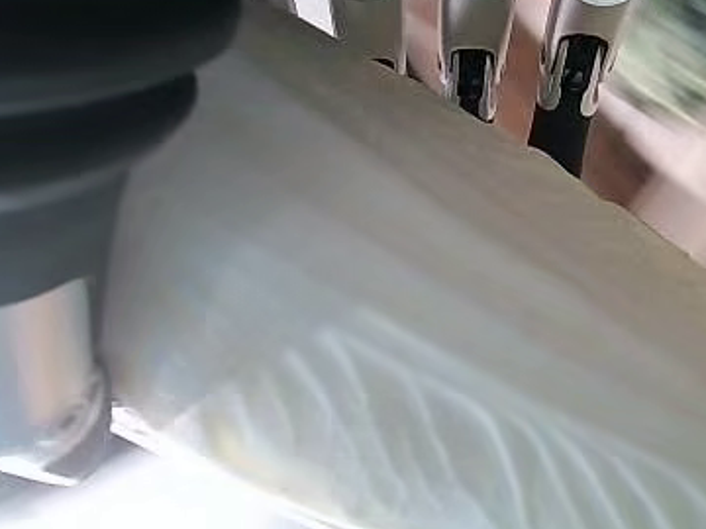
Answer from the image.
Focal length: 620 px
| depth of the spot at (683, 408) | 9.9 centimeters |
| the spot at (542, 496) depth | 9.7 centimeters |
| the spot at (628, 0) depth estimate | 12.6 centimeters |
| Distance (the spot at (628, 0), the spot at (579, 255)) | 6.4 centimeters |
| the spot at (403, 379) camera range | 9.3 centimeters |
